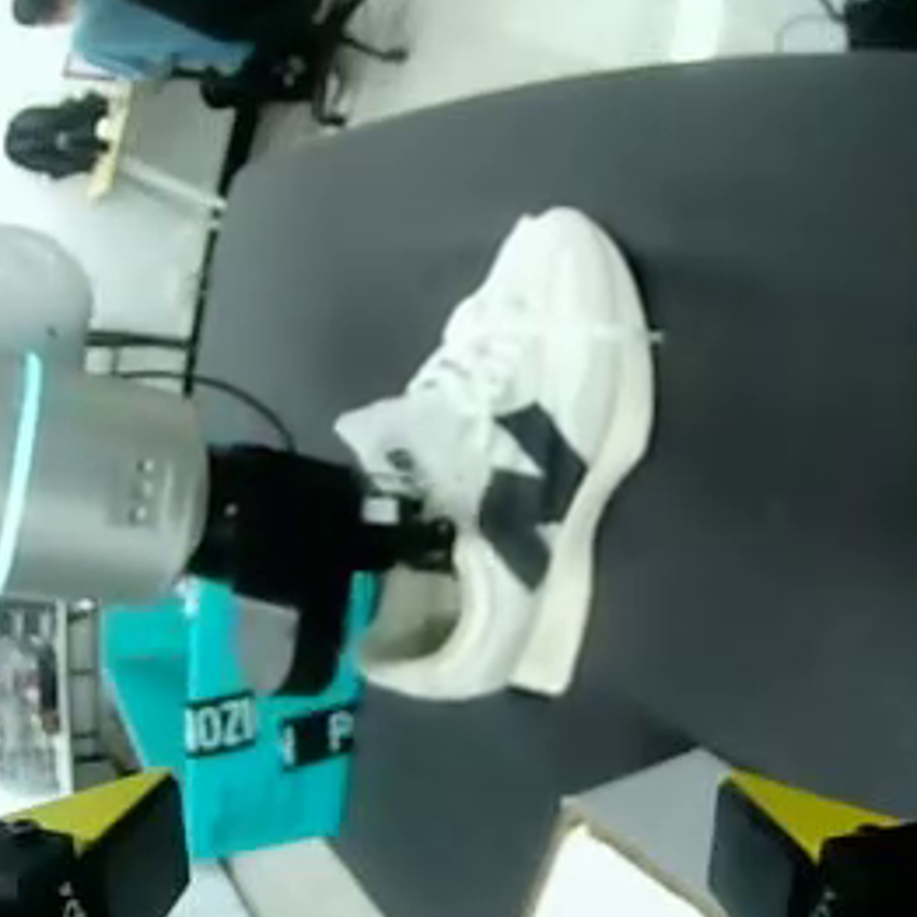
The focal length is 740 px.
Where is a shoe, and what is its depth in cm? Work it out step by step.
Pixel: (540, 397)
Edge pixels: (495, 257), (495, 691)
Size in the image = 691 − 257 = 434 px
True size ≈ 24.6 cm
Distance from the camera = focal length × true size ÷ size in the image = 740 × 24.6 ÷ 434 = 41.9 cm
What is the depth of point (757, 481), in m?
0.337
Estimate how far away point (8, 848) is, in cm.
6.4
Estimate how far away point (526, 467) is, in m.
0.381
